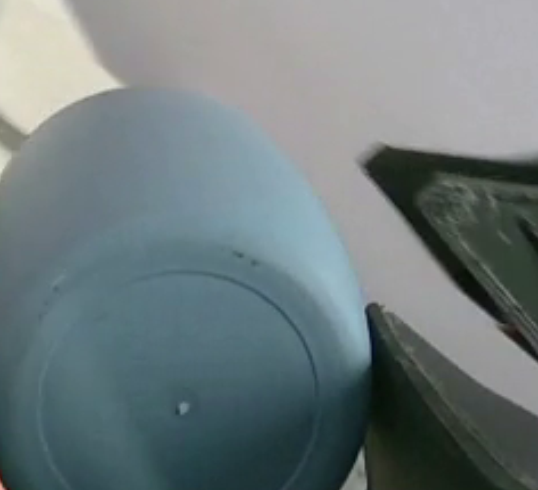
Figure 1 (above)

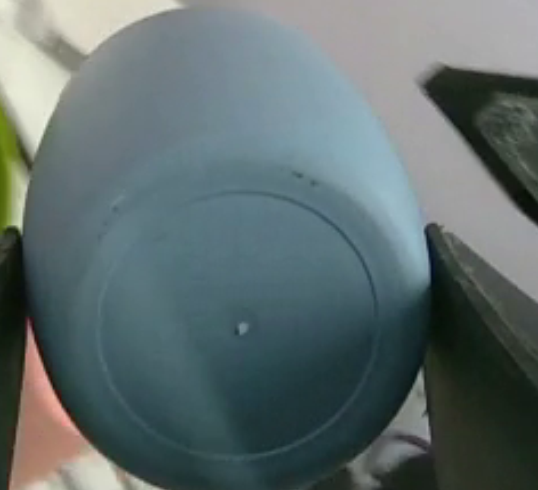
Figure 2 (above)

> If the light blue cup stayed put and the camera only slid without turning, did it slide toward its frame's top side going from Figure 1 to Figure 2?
no
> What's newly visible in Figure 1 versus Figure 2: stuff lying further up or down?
up
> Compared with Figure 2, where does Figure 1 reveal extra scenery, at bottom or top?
top
